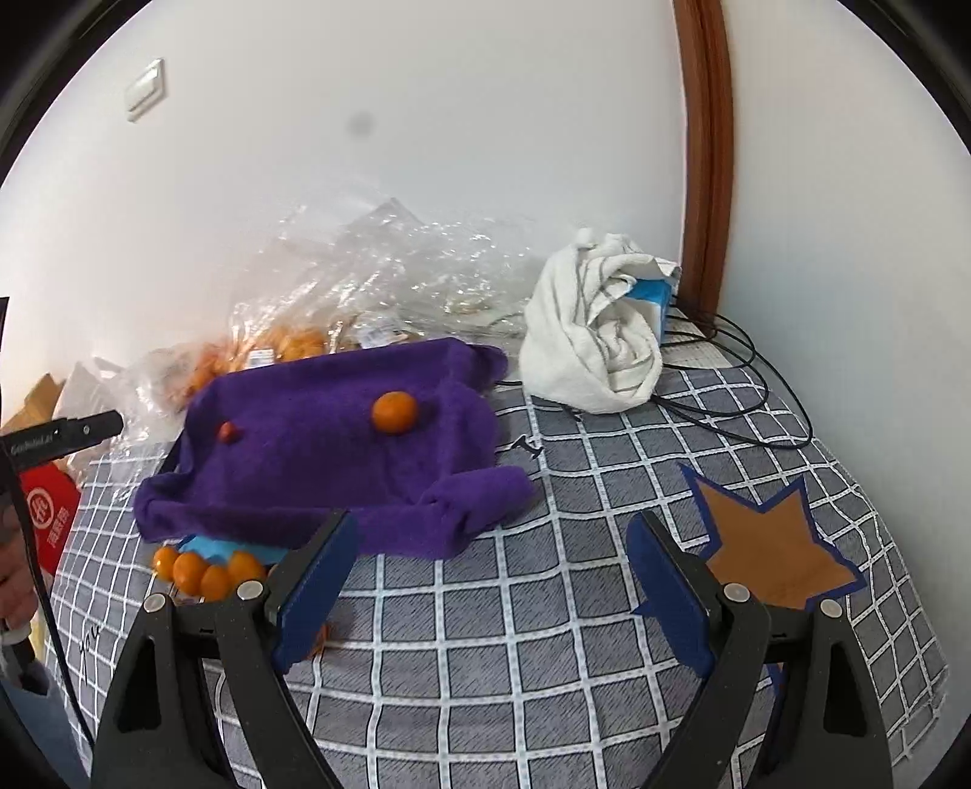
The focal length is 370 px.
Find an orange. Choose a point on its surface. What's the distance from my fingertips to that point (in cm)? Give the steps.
Where the fingertips would meet: pixel (496, 516), depth ≈ 12.9 cm
Orange: pixel (395, 409), depth ≈ 31.6 cm
Forward = object depth - fingertip depth = 31.6 - 12.9 = 18.7 cm
Right of the fingertips ≈ -8.6 cm
Down from the fingertips ≈ -4.0 cm
Distance = √(forward² + right² + down²) = √(18.7² + (-8.6)² + (-4.0)²) = 21.0 cm
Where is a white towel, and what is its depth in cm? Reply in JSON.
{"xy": [592, 352], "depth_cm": 29.5}
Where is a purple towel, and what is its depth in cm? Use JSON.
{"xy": [308, 453], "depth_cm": 32.1}
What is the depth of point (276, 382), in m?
0.388
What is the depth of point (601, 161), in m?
0.408
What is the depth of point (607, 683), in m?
0.159
